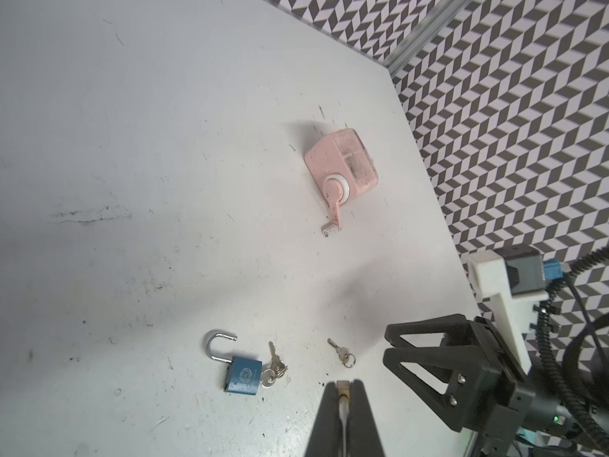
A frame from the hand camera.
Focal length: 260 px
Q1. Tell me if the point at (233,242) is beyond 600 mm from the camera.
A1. nope

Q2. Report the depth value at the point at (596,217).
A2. ~420 mm

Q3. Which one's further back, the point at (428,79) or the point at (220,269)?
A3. the point at (428,79)

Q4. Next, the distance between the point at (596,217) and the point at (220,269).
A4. ~654 mm

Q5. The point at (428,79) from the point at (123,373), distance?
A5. ~741 mm

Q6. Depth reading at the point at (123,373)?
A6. ~173 mm

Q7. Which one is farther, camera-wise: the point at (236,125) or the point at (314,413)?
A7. the point at (236,125)

